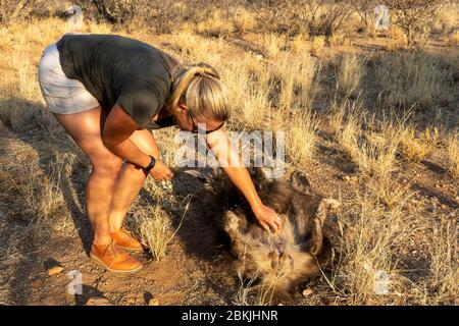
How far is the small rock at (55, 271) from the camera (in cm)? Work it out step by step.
Endpoints: (47, 272), (64, 268)
True size ≈ 10.6 cm
Size in pixels = sqrt((64 - 47)^2 + (272 - 268)^2) = 17 px
Focal length ≈ 450 px
Distance = focal length * true size / size in pixels = 450 * 10.6 / 17 = 280.6 cm
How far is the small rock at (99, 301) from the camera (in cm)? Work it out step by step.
Endpoints: (85, 303), (112, 303)
True size ≈ 15.2 cm
Size in pixels = 112 - 85 = 27 px
Distance = focal length * true size / size in pixels = 450 * 15.2 / 27 = 253.3 cm
